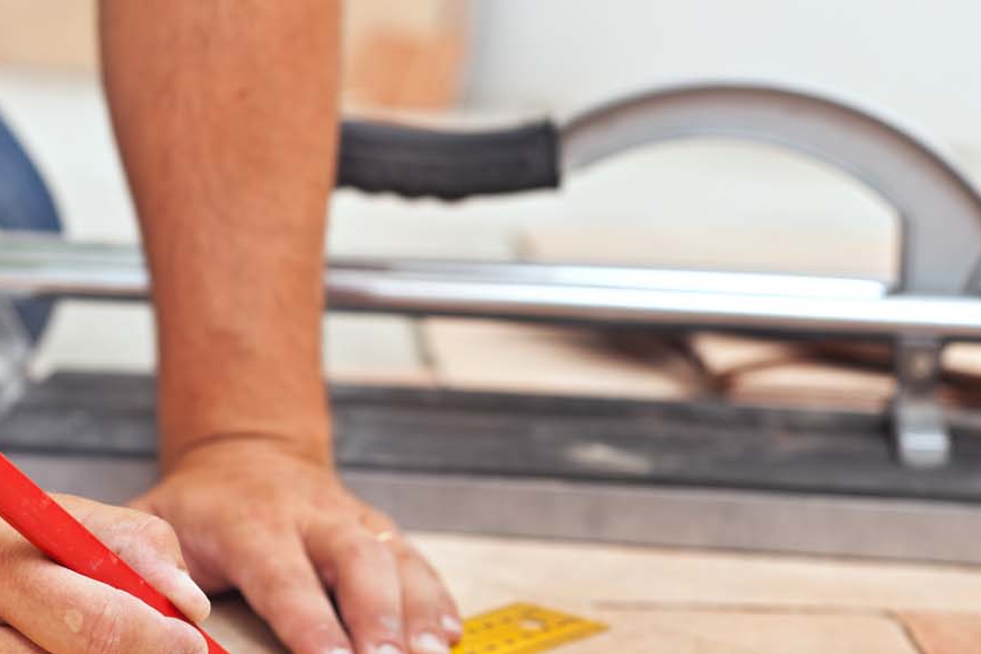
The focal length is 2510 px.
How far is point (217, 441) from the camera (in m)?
0.979
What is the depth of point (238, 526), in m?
0.909
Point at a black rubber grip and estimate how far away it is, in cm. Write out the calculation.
Pixel: (446, 159)
Endpoints: (340, 159), (557, 159)
Apparent size = 557 − 340 = 217 px
Real size ≈ 9.8 cm
Distance = focal length × real size ÷ apparent size = 2510 × 9.8 ÷ 217 = 113.4 cm
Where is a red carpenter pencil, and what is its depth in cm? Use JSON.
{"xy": [5, 488], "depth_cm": 69.2}
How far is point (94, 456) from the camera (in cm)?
112.3
